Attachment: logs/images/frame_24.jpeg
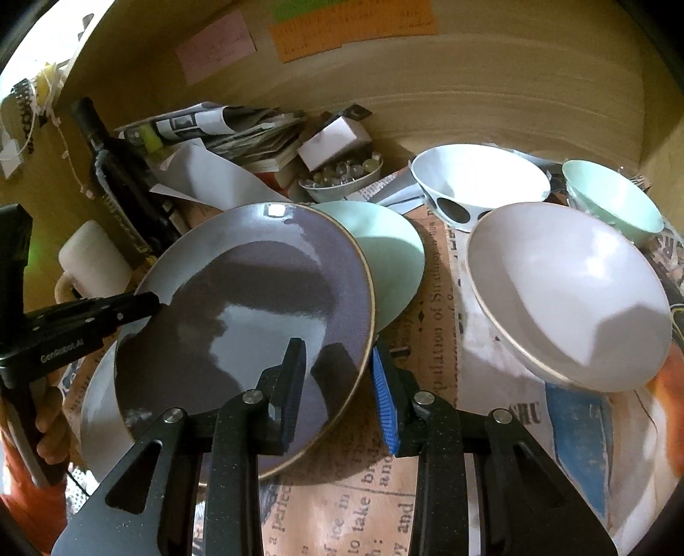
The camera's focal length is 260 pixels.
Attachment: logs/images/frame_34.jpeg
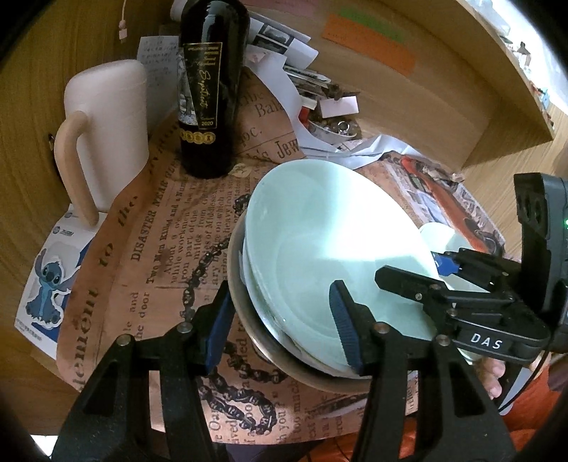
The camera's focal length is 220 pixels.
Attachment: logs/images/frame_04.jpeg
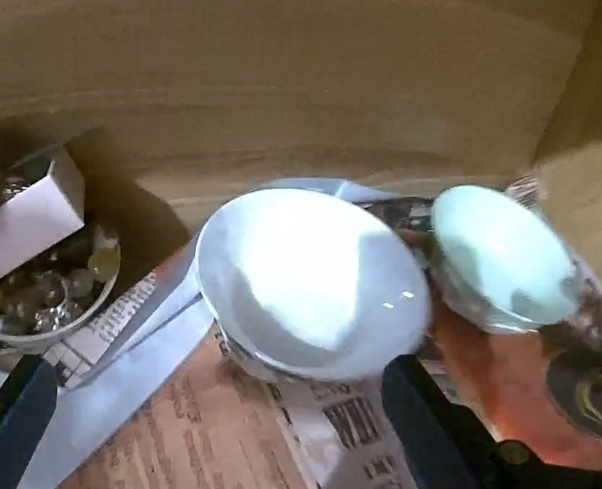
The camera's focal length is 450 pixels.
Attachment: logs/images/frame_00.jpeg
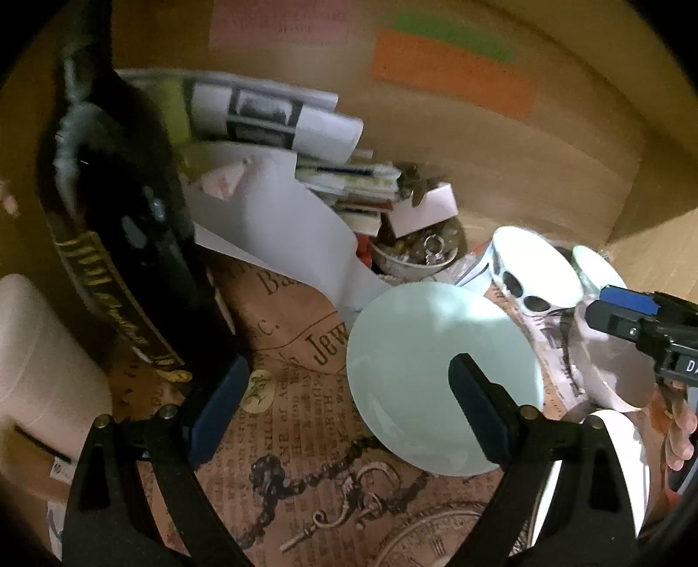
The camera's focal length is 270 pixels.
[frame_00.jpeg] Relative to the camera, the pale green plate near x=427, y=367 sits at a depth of 0.21m.
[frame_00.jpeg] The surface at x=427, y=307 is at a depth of 0.25m.
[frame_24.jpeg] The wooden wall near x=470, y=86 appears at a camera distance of 0.21m.
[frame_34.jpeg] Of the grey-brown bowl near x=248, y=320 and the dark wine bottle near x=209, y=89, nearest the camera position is the grey-brown bowl.
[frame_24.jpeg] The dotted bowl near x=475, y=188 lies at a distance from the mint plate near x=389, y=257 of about 0.15m.
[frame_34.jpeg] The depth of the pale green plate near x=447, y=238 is 0.24m.
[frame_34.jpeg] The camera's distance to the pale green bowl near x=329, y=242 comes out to 0.17m.
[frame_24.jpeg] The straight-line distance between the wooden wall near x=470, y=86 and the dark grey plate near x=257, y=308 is 0.33m.
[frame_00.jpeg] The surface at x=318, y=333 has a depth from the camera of 0.19m.
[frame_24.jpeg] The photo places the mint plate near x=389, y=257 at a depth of 0.22m.
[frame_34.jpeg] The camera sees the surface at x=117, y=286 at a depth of 0.13m.
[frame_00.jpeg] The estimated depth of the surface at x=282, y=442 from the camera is 0.16m.
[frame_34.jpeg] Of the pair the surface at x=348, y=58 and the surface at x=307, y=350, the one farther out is the surface at x=348, y=58.
